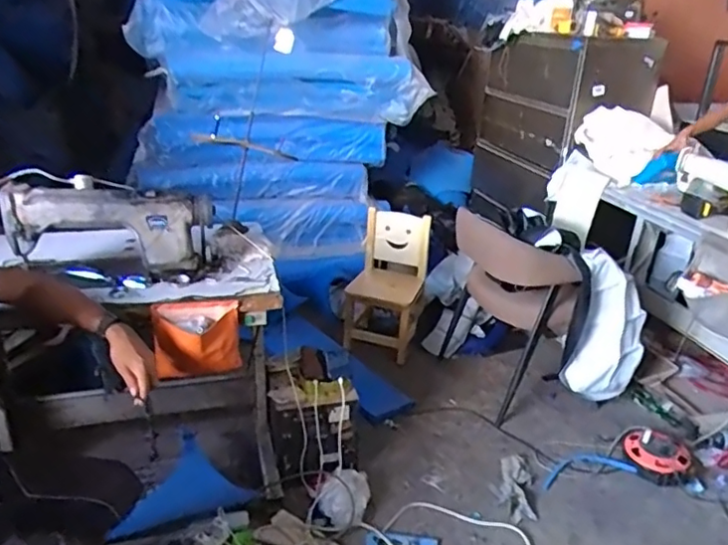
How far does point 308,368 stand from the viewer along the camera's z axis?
205.1cm

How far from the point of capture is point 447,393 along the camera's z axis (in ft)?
8.831

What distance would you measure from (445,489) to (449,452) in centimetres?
18.0

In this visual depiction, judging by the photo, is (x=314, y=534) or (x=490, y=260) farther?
(x=490, y=260)

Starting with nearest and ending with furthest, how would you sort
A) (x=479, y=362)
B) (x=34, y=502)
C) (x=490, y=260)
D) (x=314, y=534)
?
(x=34, y=502) → (x=314, y=534) → (x=490, y=260) → (x=479, y=362)

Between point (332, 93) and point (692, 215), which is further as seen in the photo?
point (332, 93)

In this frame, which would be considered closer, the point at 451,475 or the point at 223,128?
the point at 451,475

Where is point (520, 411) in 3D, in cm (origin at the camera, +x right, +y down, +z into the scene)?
(64.0, 56.7, 244.9)

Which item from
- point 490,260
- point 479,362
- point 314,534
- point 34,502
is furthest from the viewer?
point 479,362

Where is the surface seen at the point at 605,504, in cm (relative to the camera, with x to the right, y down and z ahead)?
(80.5, 77.5, 200.0)

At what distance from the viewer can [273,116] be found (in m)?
2.753

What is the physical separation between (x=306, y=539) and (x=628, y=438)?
1229mm

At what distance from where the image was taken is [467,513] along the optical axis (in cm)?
193.2

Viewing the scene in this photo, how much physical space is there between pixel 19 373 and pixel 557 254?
191.0 centimetres

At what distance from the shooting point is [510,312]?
2.324 meters

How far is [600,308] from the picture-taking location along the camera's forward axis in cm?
223.0

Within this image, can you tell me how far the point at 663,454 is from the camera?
207.8 cm

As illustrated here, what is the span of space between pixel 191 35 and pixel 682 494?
8.477ft

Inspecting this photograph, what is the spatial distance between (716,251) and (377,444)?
1.399 metres

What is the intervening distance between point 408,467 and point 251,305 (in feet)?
3.181

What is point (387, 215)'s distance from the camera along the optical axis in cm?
274.3

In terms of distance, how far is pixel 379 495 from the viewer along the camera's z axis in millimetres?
1969

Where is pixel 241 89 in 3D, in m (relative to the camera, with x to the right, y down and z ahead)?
(-0.564, -0.843, 2.751)
